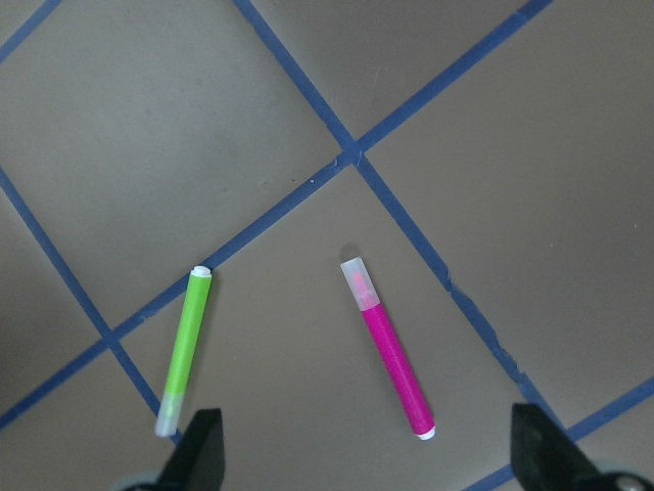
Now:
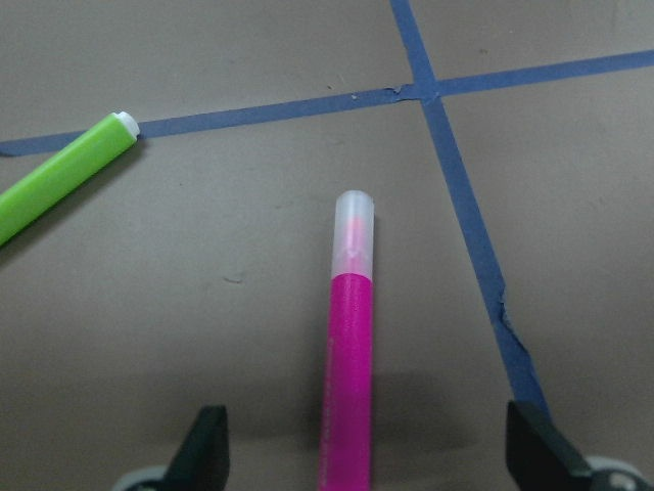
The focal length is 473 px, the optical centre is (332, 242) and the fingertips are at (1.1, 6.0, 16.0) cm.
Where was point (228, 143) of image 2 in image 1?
[260, 250]
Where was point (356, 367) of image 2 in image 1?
[395, 357]
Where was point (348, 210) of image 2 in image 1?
[350, 270]
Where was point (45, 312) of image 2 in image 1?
[239, 394]
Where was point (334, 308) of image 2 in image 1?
[371, 331]
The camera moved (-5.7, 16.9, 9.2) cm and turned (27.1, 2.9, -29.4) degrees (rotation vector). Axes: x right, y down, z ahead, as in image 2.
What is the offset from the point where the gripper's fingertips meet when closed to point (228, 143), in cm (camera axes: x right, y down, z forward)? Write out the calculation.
In image 1: (260, 250)
Lens distortion: small
With the camera's turn undone = (260, 250) rotated by (-27.1, -2.9, 29.4) degrees = (171, 434)
Parallax in y = 434 - 143 = 291 px
Pixels from centre = 434 - 242 = 192 px
Depth = (focal length · move down - pixels from centre · move ahead) / parallax = (473 · 16.9 - 192 · 9.2) / 291 = (7993.7 - 1766.4) / 291 = 6227.3 / 291 = 21.4 cm
Right of the camera = (x - centre x) · depth / focal length = (228 - 332) · 21.4 / 473 = -4.7 cm
Down from the camera = (y - centre y) · depth / focal length = (143 - 242) · 21.4 / 473 = -4.5 cm
From the fingertips = (right, down, depth) - fingertips = (-4.7, -4.5, 21.4) - (1.1, 6.0, 16.0) = (-5.8, -10.5, 5.4) cm
Is that point where the fingertips would close? no
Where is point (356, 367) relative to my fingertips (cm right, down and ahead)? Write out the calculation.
In image 1: (395, 357)
Lens distortion: small
With the camera's turn undone = (395, 357) rotated by (-27.1, -2.9, 29.4) degrees = (235, 654)
Parallax in y = 654 - 367 = 287 px
Pixels from centre = 654 - 242 = 412 px
Depth = (focal length · move down - pixels from centre · move ahead) / parallax = (473 · 16.9 - 412 · 9.2) / 287 = (7993.7 - 3790.4) / 287 = 4203.3 / 287 = 14.6 cm
Right of the camera = (x - centre x) · depth / focal length = (356 - 332) · 14.6 / 473 = 0.7 cm
Down from the camera = (y - centre y) · depth / focal length = (367 - 242) · 14.6 / 473 = 3.9 cm
From the fingertips = (right, down, depth) - fingertips = (0.7, 3.9, 14.6) - (1.1, 6.0, 16.0) = (-0.4, -2.1, -1.4) cm
Is that point where the fingertips would close? no
